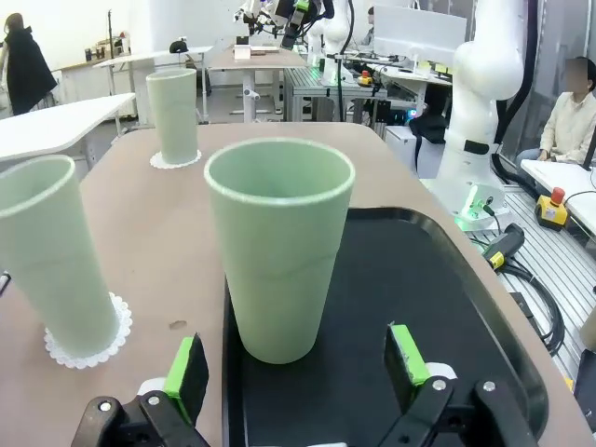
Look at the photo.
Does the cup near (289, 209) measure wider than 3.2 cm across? yes
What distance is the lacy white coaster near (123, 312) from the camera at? around 29.1 cm
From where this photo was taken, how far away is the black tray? around 35.3 cm
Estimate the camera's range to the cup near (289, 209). around 16.0 cm
